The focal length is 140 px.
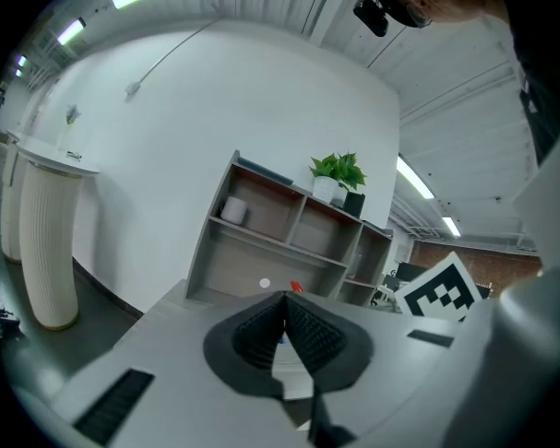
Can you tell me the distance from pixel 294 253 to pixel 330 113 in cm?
85.2

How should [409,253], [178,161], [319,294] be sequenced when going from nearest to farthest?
1. [178,161]
2. [319,294]
3. [409,253]

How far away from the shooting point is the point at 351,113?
0.720 meters

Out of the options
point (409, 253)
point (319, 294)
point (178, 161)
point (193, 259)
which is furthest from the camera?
point (409, 253)

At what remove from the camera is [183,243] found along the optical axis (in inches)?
22.67

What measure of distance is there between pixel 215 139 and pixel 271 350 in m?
0.783

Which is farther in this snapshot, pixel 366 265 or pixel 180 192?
pixel 366 265

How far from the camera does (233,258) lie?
61.4cm

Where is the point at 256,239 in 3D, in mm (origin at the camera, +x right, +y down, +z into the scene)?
(-108, 68, 616)

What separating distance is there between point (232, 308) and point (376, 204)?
3.140 feet

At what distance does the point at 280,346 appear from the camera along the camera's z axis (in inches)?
15.54

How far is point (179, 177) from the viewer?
1.857ft

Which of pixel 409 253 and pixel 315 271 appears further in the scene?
pixel 409 253

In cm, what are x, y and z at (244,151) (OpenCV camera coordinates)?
(-17.0, -34.9, 61.7)

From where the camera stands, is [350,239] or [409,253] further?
[409,253]

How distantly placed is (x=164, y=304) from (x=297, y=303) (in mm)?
538

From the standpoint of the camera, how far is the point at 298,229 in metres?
0.670

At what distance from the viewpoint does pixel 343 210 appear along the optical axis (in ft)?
2.011

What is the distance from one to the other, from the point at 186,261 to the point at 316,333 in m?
0.699

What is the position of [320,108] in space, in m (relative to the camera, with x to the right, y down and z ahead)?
(0.241, -0.702, 0.679)

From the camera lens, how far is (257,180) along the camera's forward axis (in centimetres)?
56.7

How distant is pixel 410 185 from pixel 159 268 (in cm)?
387.4

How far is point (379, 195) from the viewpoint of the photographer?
30.30 inches
